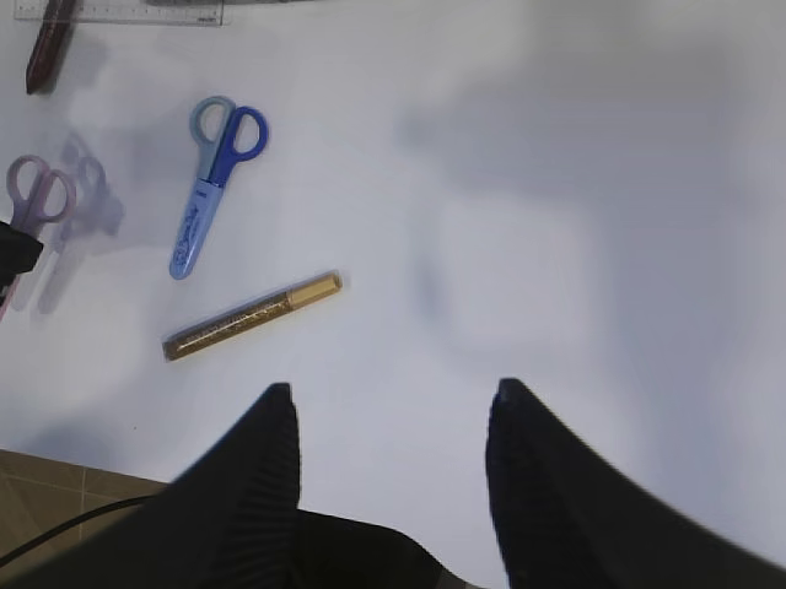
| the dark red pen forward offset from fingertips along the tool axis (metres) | 0.354 |
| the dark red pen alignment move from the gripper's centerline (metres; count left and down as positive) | 0.227, -0.047 |
